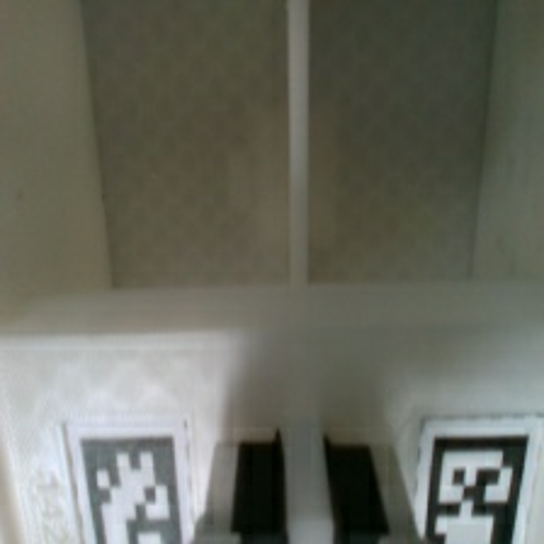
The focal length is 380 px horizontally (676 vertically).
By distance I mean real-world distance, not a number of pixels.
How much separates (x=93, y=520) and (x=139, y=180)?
67 millimetres

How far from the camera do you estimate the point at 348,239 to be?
13.2 centimetres

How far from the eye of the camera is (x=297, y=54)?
0.391 feet

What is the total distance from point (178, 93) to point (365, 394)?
0.082m

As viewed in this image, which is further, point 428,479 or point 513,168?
point 513,168

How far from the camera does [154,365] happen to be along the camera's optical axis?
72 millimetres

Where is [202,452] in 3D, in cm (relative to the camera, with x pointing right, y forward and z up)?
(-1.4, 7.6, -2.1)

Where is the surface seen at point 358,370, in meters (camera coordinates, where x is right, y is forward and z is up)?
(0.015, 0.072, -0.011)

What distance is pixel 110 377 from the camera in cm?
7.2

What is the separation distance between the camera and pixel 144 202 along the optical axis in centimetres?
13.0

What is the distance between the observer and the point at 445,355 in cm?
7.2

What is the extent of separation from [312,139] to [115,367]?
75 millimetres

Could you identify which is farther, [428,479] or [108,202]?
[108,202]

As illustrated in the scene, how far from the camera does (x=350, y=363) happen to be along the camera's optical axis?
0.072 m

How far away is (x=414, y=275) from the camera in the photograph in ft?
0.441

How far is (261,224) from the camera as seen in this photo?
13.1 centimetres

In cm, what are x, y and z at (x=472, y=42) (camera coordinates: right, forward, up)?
(6.0, 11.8, 3.9)

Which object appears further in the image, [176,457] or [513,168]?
[513,168]

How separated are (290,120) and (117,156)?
5.7 cm

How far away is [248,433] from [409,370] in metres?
0.031

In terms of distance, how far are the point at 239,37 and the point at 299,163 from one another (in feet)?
0.096
